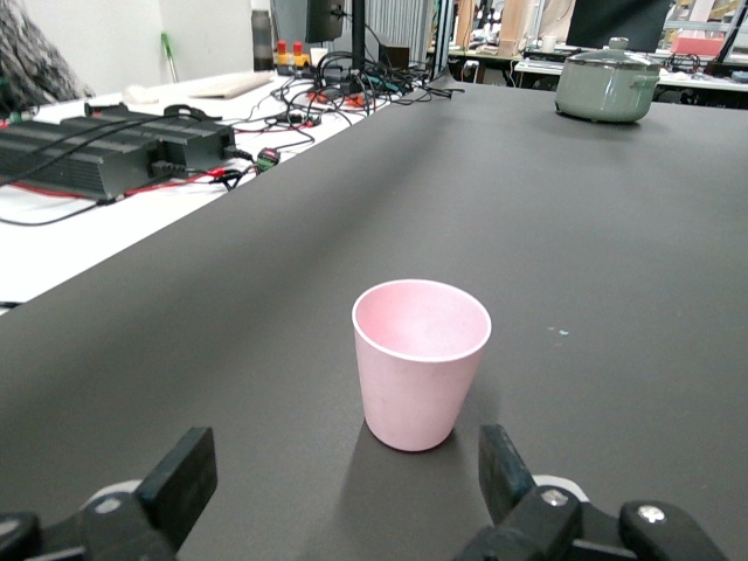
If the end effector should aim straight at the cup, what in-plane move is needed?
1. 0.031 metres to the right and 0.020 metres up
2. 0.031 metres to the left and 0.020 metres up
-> 1
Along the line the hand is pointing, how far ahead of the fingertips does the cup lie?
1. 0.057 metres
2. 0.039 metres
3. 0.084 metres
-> 1
